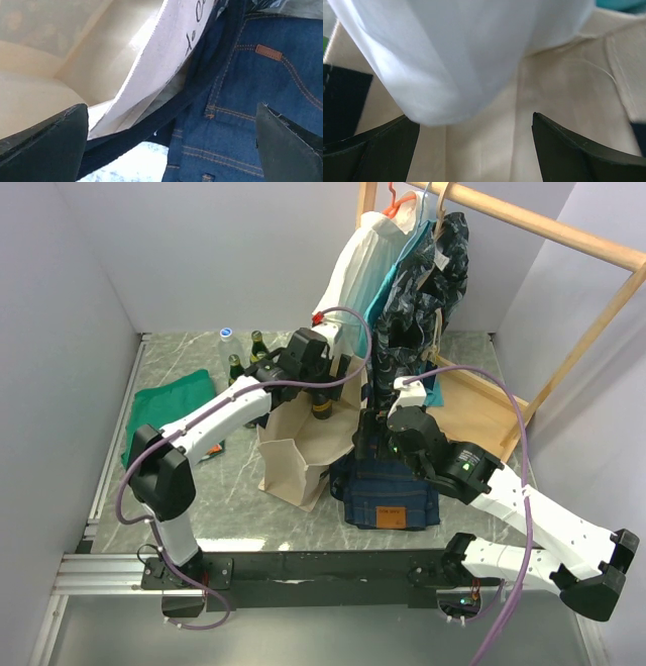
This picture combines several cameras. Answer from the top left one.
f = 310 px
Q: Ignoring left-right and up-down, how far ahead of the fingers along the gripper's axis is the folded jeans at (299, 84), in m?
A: about 0.122 m
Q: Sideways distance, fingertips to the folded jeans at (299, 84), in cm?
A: right by 13.2 cm
